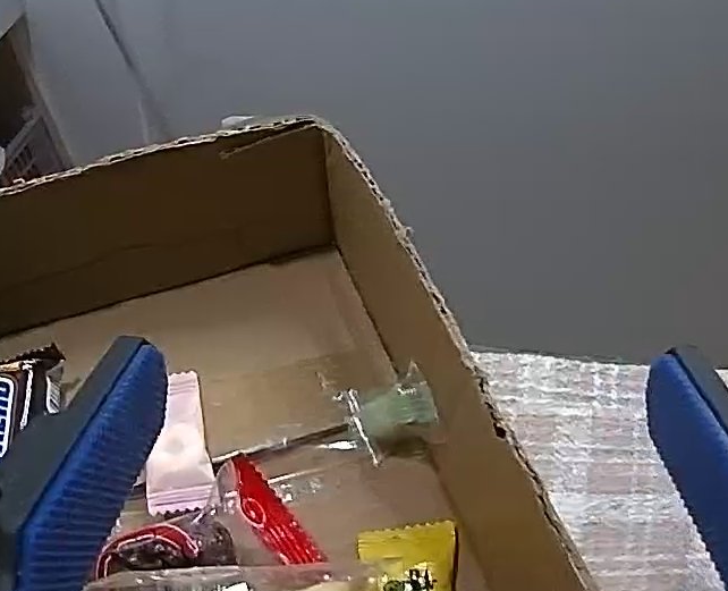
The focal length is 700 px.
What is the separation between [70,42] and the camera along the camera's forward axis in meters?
0.66

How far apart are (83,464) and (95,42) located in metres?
0.68

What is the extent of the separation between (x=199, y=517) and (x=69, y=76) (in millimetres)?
664

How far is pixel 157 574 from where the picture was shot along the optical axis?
5.59 inches

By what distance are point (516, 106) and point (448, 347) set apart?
48.0 centimetres

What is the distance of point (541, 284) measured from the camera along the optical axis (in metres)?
0.80

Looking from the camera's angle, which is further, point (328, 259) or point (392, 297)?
point (328, 259)

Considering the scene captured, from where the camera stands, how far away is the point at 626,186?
64.9 centimetres

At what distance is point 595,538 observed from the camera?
0.19m

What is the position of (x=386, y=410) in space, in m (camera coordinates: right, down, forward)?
(0.006, 0.034, 0.203)

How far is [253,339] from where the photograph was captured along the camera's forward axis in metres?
0.24

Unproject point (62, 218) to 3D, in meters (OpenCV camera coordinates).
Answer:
(-0.102, -0.023, 0.221)

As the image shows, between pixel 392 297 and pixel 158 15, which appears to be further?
pixel 158 15

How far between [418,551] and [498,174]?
531 millimetres

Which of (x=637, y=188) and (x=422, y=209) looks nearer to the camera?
(x=637, y=188)

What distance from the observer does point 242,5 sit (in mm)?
580

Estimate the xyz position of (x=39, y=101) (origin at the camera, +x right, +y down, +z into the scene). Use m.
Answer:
(-0.386, -0.213, 0.738)

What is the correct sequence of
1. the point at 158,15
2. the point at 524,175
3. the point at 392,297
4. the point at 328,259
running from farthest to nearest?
the point at 524,175
the point at 158,15
the point at 328,259
the point at 392,297

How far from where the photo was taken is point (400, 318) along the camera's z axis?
0.672 ft

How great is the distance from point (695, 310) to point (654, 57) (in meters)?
0.37

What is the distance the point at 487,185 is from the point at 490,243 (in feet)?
0.29

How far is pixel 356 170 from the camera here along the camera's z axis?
20.3cm

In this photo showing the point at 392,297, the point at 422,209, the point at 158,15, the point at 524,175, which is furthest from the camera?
the point at 422,209
